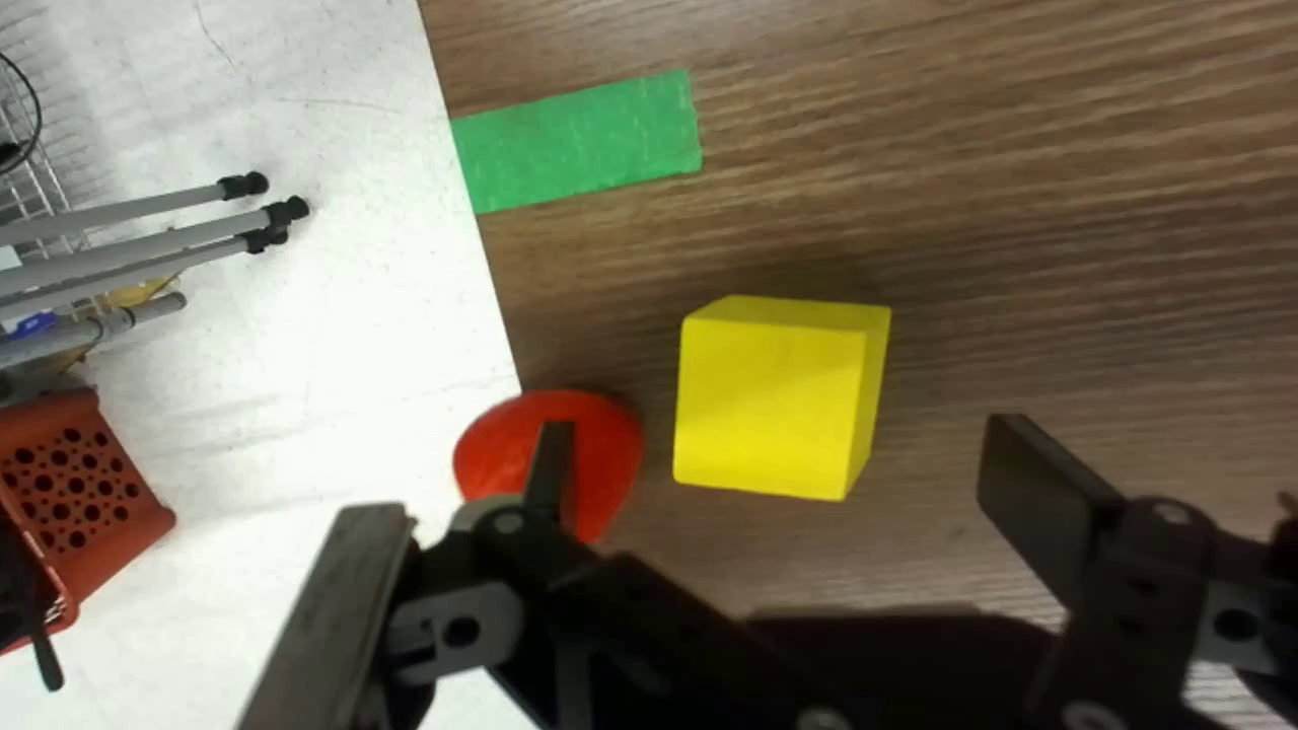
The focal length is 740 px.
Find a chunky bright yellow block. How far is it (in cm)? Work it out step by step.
Pixel: (782, 356)
Endpoints: (771, 494), (788, 299)
Size in the image = sqrt((788 - 771)^2 + (494 - 299)^2) = 196 px
True size ≈ 4.4 cm
Distance = focal length * true size / size in the image = 740 * 4.4 / 196 = 16.6 cm
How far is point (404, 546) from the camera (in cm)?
10.8
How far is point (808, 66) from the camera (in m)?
0.167
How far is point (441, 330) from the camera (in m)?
0.965
